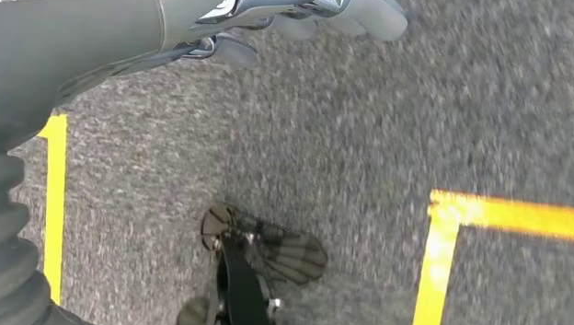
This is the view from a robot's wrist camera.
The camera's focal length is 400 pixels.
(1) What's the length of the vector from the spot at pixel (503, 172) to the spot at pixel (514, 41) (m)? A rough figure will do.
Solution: I get 0.11 meters.
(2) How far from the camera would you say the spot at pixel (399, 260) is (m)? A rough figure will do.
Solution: The depth is 0.36 meters.
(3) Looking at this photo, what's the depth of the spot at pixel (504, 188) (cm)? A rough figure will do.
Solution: 32 centimeters, roughly.
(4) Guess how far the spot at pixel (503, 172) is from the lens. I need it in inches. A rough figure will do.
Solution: It's 13 inches away.
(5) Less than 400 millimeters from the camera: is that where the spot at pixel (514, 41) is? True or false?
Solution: true
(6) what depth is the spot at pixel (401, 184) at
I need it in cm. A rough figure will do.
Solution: About 35 centimeters from the camera.
